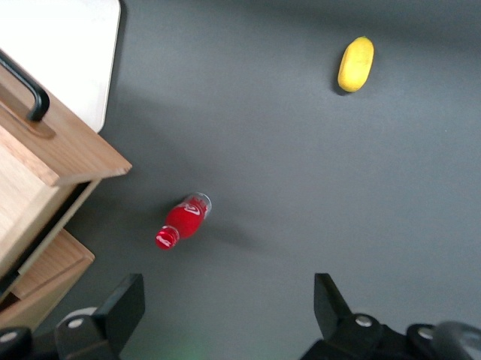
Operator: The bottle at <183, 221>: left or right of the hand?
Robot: Left.
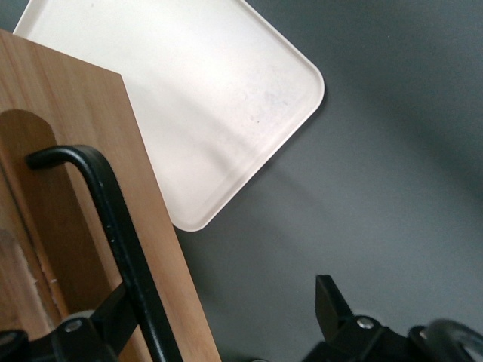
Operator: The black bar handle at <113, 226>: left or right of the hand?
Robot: Left.
